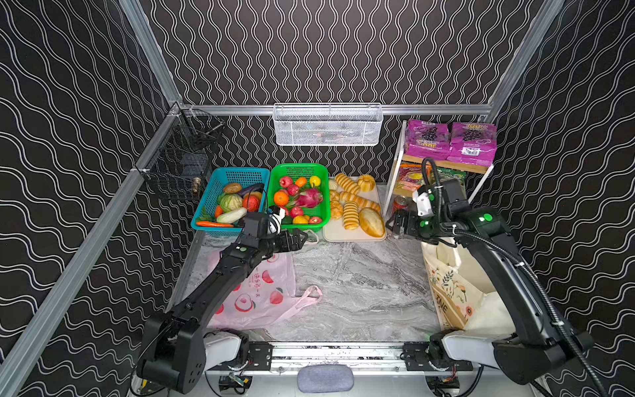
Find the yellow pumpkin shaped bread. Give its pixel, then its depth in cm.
(366, 182), 117.7 cm
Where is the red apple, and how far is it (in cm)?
(286, 182), 117.4 cm
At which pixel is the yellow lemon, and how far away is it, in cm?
(314, 181), 117.6 cm
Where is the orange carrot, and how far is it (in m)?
(201, 223), 0.962 m
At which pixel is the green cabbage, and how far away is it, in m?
(227, 203), 1.044 m
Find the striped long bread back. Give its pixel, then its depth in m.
(347, 183), 1.176 m
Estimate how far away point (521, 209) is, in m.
0.810
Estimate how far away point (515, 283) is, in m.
0.419
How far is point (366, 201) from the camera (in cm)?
112.0
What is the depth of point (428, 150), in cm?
79.6
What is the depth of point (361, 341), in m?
0.791
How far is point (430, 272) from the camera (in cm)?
74.7
